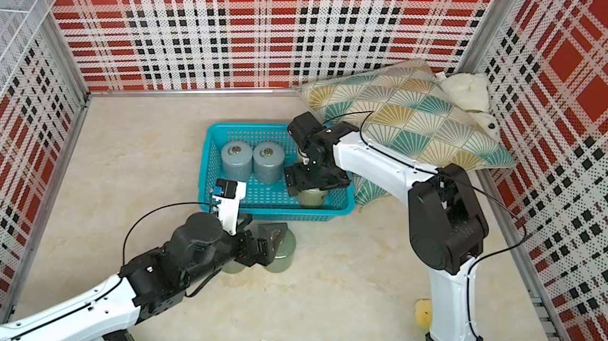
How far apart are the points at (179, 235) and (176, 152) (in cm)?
56.0
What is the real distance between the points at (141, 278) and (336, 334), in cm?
44.8
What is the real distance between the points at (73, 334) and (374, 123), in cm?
73.8
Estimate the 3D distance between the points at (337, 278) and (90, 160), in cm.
72.1
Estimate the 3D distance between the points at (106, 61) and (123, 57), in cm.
5.5
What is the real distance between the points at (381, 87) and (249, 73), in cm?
42.1
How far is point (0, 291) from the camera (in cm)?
87.5
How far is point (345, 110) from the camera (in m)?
0.991
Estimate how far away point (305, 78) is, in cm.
127.6
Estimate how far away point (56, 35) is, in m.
1.091
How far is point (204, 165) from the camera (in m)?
0.951
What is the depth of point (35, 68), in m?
1.033
